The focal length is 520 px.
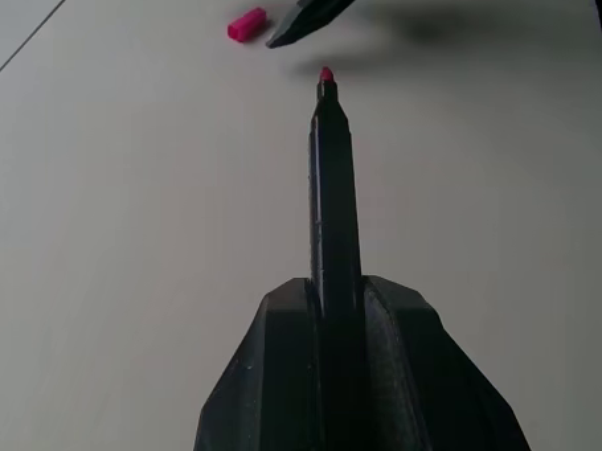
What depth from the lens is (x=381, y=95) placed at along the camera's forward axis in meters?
0.33

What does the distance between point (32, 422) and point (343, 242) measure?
169 millimetres

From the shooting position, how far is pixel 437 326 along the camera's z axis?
76 mm

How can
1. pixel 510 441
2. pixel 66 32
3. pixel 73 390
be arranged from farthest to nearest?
1. pixel 66 32
2. pixel 73 390
3. pixel 510 441

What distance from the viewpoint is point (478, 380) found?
0.07 meters

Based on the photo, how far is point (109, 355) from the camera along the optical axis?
21.8 cm

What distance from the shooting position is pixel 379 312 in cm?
8.2

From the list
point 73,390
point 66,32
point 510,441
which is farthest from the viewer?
point 66,32

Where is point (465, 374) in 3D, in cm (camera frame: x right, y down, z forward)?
(2.2, 2.0, 6.9)

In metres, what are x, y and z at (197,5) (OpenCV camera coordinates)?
(-0.072, -0.154, 0.370)

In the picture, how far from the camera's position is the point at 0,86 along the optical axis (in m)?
0.30

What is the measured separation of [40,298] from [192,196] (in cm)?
8.8

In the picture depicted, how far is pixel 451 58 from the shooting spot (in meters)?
0.36

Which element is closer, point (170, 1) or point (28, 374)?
point (28, 374)

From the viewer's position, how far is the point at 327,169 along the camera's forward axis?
108mm

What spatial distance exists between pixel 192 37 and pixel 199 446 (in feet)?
1.08

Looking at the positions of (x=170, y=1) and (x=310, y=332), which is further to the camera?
(x=170, y=1)

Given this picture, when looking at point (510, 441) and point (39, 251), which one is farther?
point (39, 251)

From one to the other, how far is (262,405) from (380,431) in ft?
0.07

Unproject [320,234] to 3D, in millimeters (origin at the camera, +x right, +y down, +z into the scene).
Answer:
(4, 2, 99)

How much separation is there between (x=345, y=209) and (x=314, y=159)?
15 millimetres

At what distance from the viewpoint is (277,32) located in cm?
32.6
